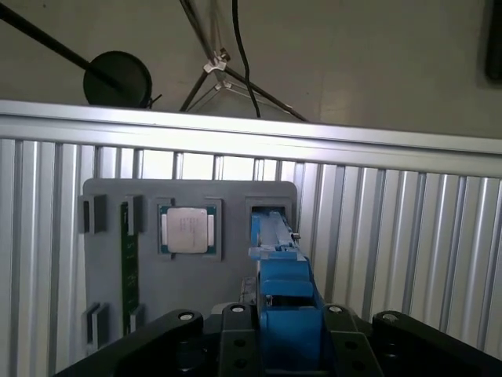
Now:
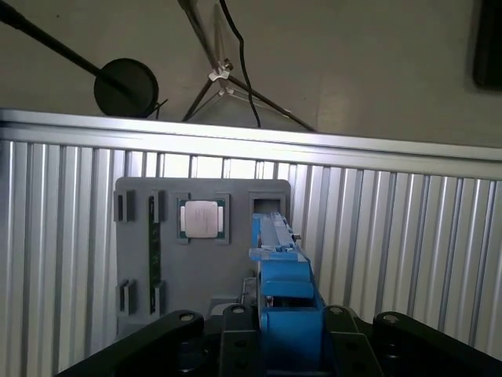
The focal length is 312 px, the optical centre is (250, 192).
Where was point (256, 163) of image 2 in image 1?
[255, 162]
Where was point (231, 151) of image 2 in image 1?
[223, 147]
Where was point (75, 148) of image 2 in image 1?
[34, 143]
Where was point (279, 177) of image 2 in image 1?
[283, 178]
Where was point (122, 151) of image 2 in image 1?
[92, 147]
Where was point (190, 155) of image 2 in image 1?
[175, 152]
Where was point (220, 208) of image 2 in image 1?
[211, 217]
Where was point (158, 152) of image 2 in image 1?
[136, 148]
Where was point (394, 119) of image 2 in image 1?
[402, 115]
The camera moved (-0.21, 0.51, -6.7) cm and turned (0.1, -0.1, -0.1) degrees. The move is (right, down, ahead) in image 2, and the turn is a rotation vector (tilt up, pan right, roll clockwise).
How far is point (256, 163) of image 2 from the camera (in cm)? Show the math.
Match in image 1: (255, 162)
Lens distortion: small
Without the rotation = (255, 162) rotated by (-0.1, 0.1, 0.1) degrees = (256, 163)
Parallax in x = 256 - 256 = 0 px, too small to triangulate
Depth by eye ~ 37.5 cm
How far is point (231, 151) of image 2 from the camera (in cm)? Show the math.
Match in image 1: (223, 147)
Lens distortion: small
Without the rotation = (223, 147) rotated by (-0.1, 0.1, 0.1) degrees = (224, 148)
Parallax in x = 224 - 231 = -7 px, too small to triangulate
Depth by eye ~ 37.2 cm
